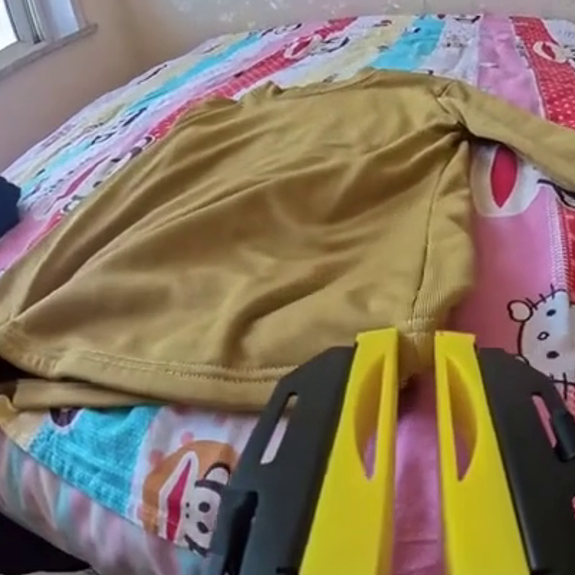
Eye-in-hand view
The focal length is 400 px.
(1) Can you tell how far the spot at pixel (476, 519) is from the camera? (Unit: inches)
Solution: approximately 2.2 inches
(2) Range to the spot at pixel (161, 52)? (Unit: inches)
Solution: approximately 68.1 inches
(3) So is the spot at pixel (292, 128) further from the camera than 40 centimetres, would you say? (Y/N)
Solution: Y
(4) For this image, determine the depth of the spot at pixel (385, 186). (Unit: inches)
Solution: approximately 14.0 inches
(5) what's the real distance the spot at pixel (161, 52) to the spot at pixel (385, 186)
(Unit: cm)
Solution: approximately 183.2 centimetres
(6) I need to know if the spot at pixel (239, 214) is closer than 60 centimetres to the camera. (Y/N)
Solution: Y
